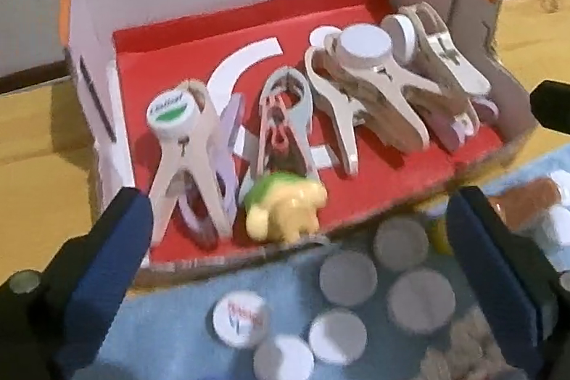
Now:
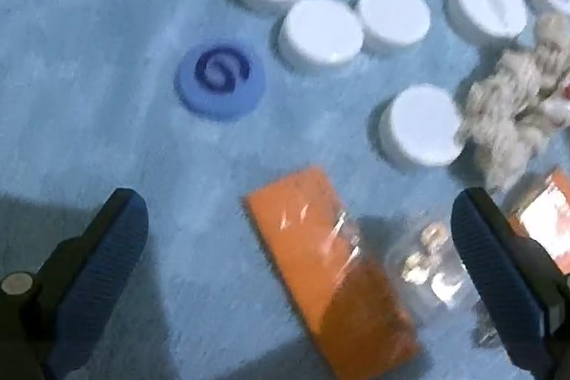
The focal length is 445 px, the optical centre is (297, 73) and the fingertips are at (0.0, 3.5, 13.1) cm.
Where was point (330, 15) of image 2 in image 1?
[287, 351]
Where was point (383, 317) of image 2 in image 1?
out of view
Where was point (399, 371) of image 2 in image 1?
out of view
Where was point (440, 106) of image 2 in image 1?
out of view
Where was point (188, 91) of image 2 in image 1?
out of view
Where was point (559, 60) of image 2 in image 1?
[465, 362]
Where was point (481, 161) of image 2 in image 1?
out of view
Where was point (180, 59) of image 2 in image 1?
out of view
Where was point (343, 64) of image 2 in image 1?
out of view
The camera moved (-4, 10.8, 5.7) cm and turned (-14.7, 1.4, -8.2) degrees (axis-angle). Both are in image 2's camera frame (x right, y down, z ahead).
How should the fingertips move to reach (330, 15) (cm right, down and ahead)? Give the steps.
Same point in image 1: (287, 351)
Lens distortion: too large to triangulate
Depth by eye: about 16.9 cm
Right of the camera = (x - centre x) * depth / focal length = (330 - 297) * 16.9 / 445 = 1.3 cm
Down from the camera = (y - centre y) * depth / focal length = (15 - 73) * 16.9 / 445 = -2.2 cm
Offset = (right, down, depth) - fingertips = (1.3, -2.2, 16.9) - (0.0, 3.5, 13.1) = (1.3, -5.7, 3.8) cm
Would the fingertips close on that exact spot? no
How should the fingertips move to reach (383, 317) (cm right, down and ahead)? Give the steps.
Same point in image 1: out of view, so can't triangulate
Depth by eye: about 12.3 cm
Right of the camera: about 2.7 cm
Down from the camera: about 7.7 cm
Offset = (right, down, depth) - fingertips = (2.7, 7.7, 12.3) - (0.0, 3.5, 13.1) = (2.7, 4.2, -0.8) cm
Would the fingertips close on that exact spot? no
